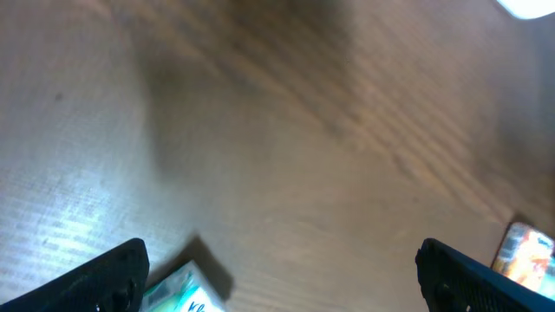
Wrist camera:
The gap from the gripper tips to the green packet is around 4.4 in.
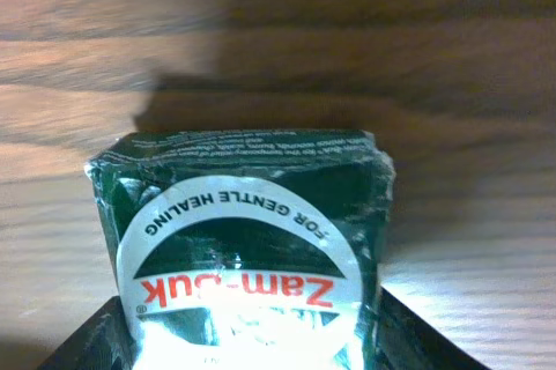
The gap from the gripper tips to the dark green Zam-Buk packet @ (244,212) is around 1.4 in.
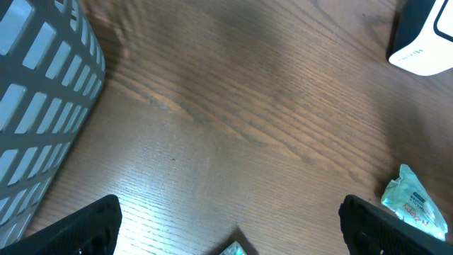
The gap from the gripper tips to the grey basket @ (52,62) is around 5.1 in.
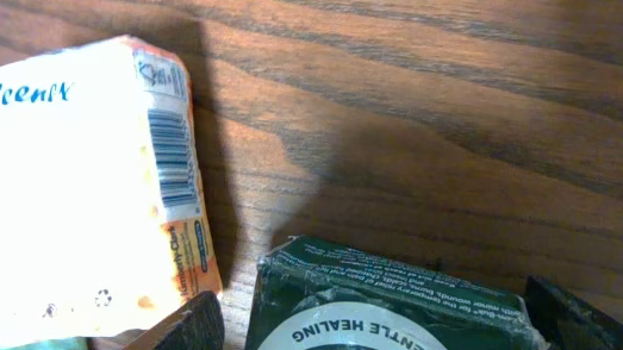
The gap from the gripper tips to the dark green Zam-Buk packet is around 0.7 in.
